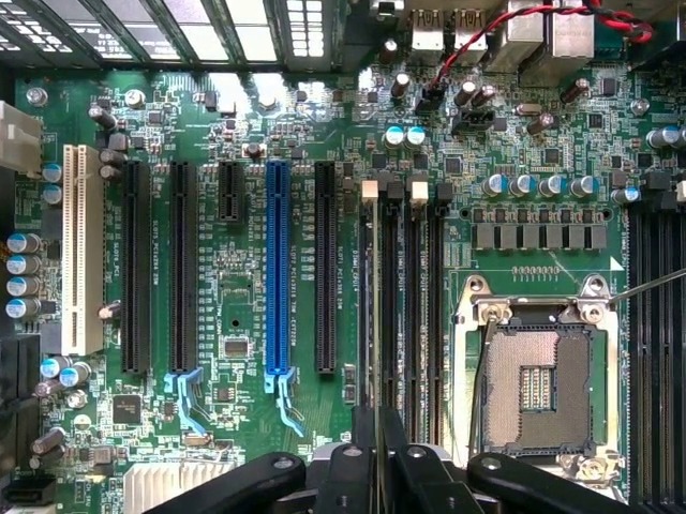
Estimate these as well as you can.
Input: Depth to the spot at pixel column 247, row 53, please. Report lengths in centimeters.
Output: 17.6 cm
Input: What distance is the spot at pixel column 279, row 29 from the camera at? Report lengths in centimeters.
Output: 15.6 cm
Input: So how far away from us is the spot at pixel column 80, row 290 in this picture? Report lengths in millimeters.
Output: 170 mm
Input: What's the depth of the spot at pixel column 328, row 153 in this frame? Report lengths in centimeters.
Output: 18.9 cm
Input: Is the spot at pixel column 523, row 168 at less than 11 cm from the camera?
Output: no
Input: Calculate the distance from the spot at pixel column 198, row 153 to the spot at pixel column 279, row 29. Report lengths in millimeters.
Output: 64 mm
